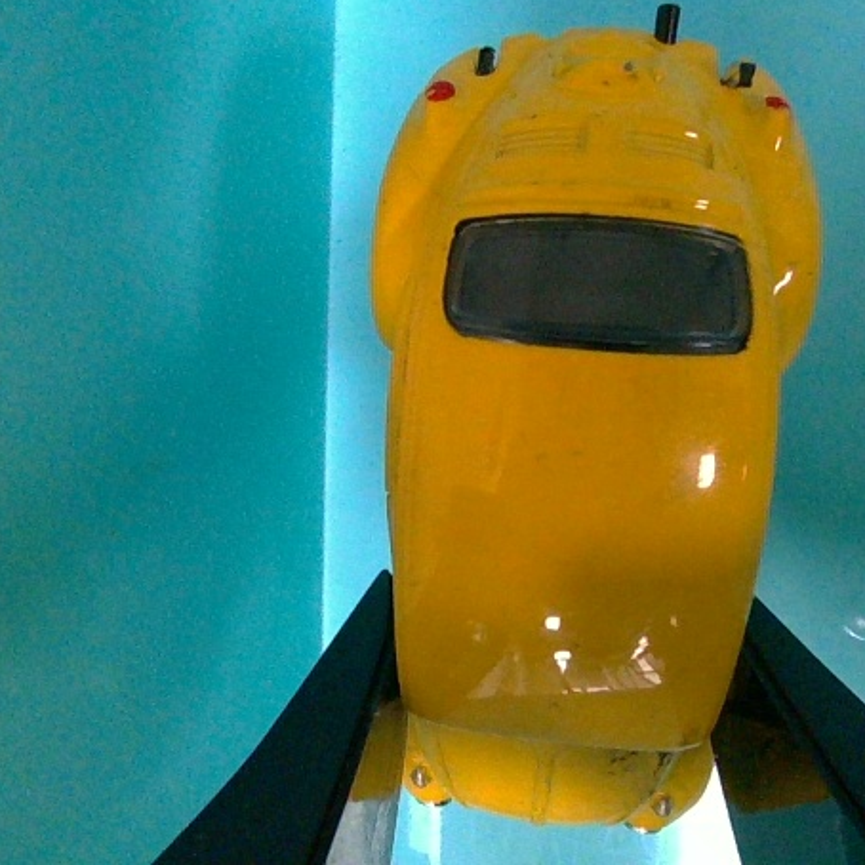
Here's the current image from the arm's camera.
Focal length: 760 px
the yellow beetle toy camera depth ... 2.7 inches
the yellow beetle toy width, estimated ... 1.4 inches
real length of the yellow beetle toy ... 3.5 inches
